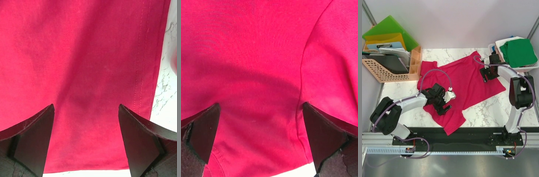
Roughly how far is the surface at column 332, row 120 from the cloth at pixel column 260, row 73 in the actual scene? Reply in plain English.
roughly 7.1 cm
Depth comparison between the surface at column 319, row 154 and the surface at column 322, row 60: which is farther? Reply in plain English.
the surface at column 322, row 60
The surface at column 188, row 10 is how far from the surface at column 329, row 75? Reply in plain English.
13.5 cm or so.
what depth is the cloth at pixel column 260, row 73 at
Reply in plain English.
Around 13.3 cm.
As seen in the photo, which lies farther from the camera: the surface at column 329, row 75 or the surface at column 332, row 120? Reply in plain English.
The surface at column 329, row 75 is more distant.
